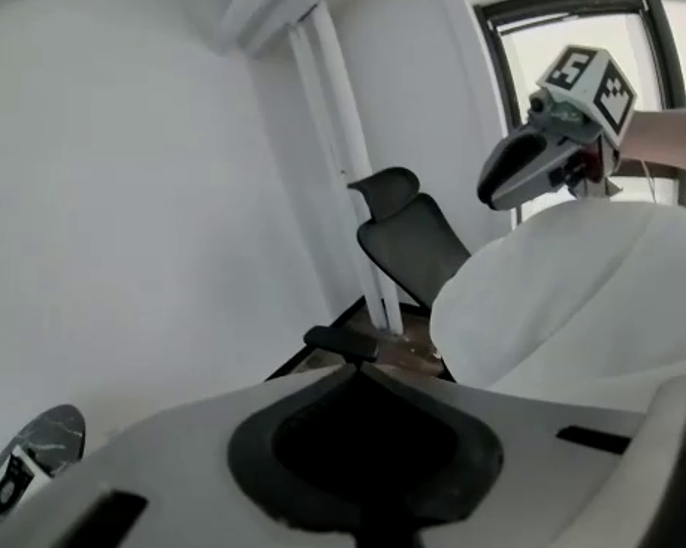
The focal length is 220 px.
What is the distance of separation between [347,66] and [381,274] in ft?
4.226

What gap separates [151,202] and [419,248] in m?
1.194

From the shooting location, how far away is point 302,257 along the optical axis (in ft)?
4.934

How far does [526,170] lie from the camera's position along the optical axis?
159mm

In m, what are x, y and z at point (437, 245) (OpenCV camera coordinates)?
(0.371, -0.109, 0.839)

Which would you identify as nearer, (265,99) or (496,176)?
(496,176)

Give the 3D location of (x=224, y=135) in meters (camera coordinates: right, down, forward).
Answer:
(-0.654, -0.744, 1.023)

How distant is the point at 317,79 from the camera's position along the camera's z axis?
0.935 m

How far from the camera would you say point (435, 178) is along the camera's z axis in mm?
1034

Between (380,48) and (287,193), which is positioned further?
(287,193)

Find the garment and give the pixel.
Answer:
(595, 299)

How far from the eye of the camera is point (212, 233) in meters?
1.083

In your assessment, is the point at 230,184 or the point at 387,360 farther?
the point at 387,360

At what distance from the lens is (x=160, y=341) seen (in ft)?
3.104

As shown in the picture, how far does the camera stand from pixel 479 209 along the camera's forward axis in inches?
37.88

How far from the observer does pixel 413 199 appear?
88.5cm

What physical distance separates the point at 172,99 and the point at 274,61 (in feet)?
2.425

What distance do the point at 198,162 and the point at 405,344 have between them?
1689mm
